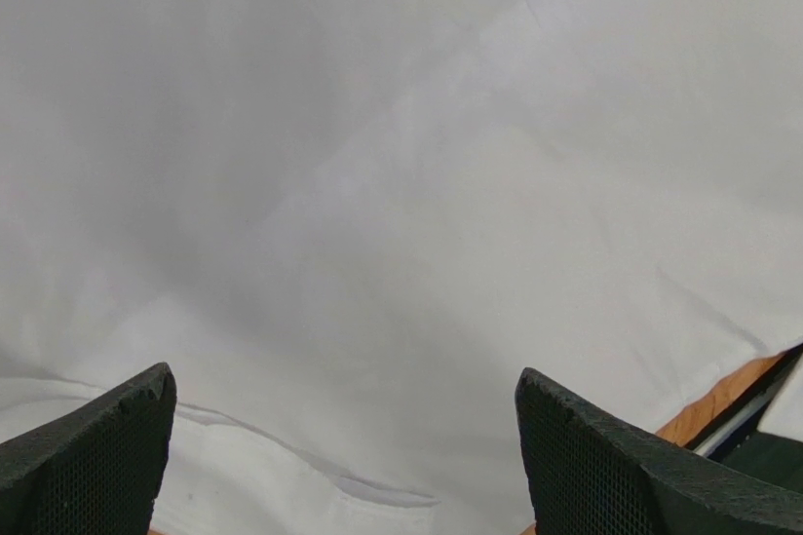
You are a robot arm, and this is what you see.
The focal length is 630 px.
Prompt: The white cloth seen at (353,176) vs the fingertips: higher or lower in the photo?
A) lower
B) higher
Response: B

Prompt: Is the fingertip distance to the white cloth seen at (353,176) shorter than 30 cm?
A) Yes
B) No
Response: A

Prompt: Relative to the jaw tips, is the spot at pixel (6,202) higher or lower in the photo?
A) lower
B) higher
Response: B

